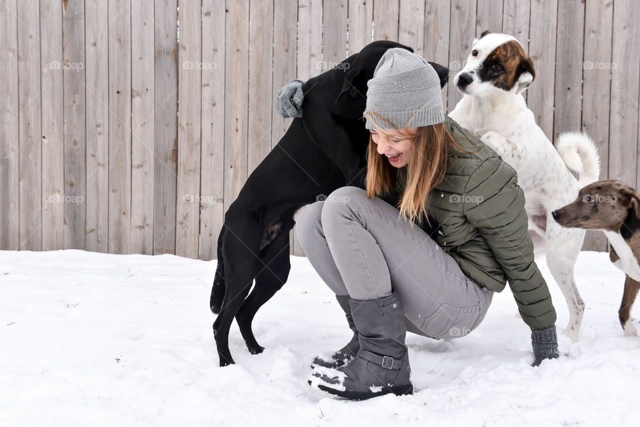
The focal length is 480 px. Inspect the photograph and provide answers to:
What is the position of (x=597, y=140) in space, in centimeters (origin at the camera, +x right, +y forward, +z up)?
(231, 399, 61)

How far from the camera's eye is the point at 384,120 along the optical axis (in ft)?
5.30

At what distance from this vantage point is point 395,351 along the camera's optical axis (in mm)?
1686

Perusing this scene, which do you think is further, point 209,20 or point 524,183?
point 209,20

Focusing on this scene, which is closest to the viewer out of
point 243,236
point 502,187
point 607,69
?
point 502,187

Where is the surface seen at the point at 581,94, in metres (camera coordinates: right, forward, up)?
(2.17, 3.96, 0.98)

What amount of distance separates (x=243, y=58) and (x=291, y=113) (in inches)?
84.5

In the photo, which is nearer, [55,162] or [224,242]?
[224,242]

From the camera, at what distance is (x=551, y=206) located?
253 centimetres

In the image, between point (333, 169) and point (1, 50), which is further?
point (1, 50)

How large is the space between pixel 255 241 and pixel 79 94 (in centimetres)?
298

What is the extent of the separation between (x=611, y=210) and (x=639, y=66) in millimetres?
2310

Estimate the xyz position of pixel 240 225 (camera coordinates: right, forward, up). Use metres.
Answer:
(-0.35, 2.13, -0.05)

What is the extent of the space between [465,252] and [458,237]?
0.08 meters

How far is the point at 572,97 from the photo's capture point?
13.0 feet

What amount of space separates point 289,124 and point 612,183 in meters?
2.48

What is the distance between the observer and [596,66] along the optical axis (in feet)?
13.0

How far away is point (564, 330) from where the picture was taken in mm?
2465

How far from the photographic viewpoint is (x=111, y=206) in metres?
4.26

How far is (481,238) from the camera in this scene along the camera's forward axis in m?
1.81

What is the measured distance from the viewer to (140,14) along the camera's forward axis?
13.4 ft

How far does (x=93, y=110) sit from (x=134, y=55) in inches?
23.8

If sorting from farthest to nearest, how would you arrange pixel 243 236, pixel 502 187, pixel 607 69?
pixel 607 69 → pixel 243 236 → pixel 502 187
